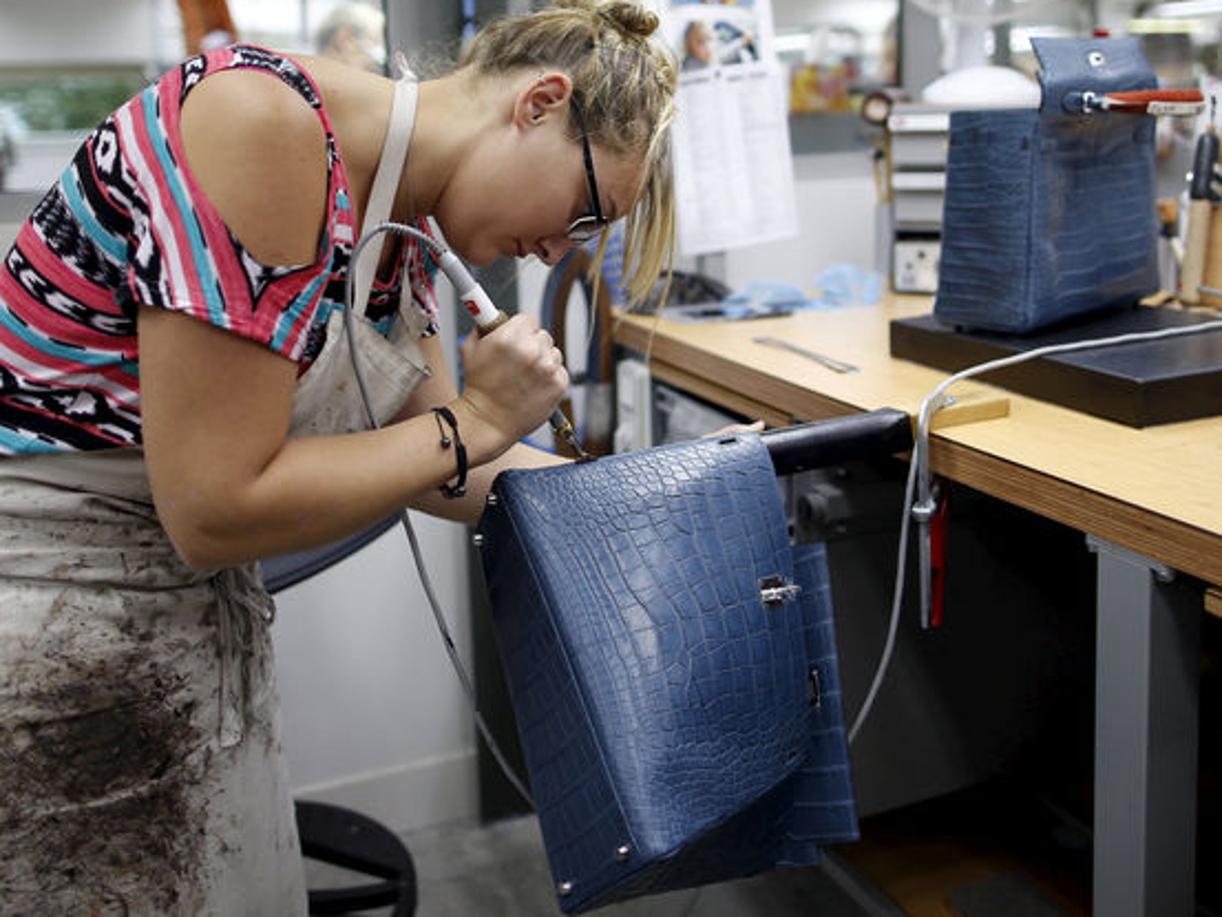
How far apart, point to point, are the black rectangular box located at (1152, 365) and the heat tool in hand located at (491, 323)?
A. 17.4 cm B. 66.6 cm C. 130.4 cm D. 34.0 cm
B.
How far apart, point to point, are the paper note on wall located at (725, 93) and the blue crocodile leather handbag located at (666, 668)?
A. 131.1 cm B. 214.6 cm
A.
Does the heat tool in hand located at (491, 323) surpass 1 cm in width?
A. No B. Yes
B.
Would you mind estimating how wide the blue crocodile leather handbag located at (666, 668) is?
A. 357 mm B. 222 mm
A.
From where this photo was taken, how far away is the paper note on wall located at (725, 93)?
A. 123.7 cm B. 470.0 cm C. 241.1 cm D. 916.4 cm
C.
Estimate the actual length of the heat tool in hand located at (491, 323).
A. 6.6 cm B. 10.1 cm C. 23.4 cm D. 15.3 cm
C.
